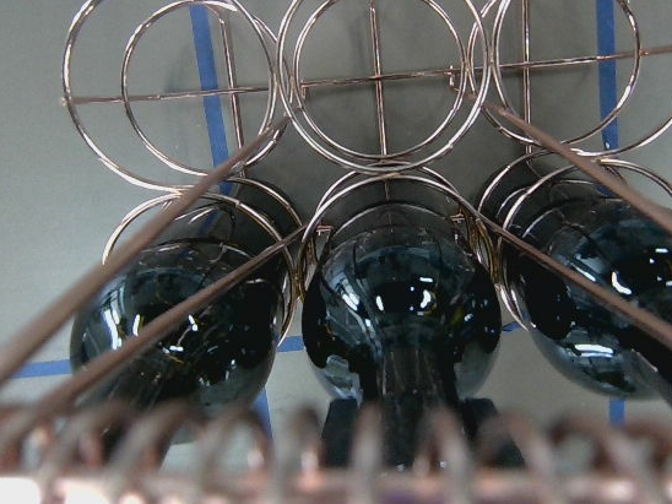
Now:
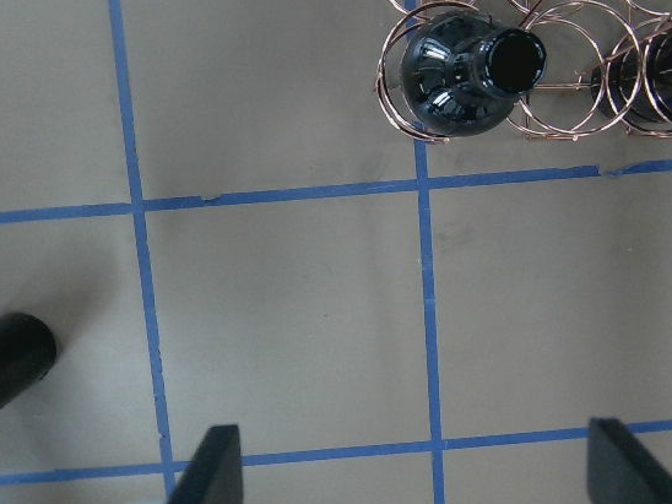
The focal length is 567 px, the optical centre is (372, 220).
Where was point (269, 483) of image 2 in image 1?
out of view
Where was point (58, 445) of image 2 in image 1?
out of view
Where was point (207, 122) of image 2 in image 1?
out of view
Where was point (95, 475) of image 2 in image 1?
out of view
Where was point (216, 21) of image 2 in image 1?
out of view
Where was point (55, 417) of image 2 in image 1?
out of view
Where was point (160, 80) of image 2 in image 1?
out of view
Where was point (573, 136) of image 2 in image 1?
hidden
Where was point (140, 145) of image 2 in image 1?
out of view
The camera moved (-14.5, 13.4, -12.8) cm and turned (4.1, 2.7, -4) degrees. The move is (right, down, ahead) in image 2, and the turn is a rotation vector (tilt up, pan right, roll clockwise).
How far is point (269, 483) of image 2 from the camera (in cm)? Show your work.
In image 1: out of view, so can't triangulate
Estimated depth: about 51.5 cm
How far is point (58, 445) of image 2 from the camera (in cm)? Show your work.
In image 1: out of view, so can't triangulate
Estimated depth: about 50.5 cm
